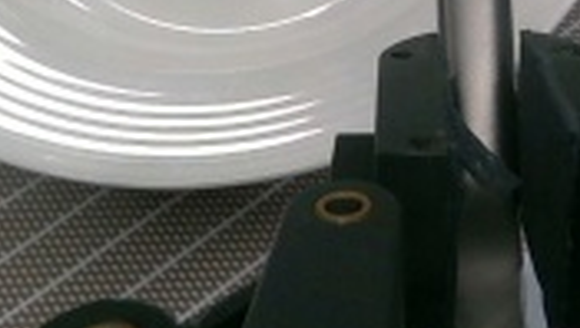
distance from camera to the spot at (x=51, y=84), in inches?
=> 7
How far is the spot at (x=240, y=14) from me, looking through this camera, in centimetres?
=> 20
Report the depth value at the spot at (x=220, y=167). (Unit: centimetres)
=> 15
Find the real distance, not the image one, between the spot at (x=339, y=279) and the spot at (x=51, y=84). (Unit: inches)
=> 5
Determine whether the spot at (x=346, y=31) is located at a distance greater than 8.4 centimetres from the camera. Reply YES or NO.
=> YES
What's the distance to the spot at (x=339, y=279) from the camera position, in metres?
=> 0.06
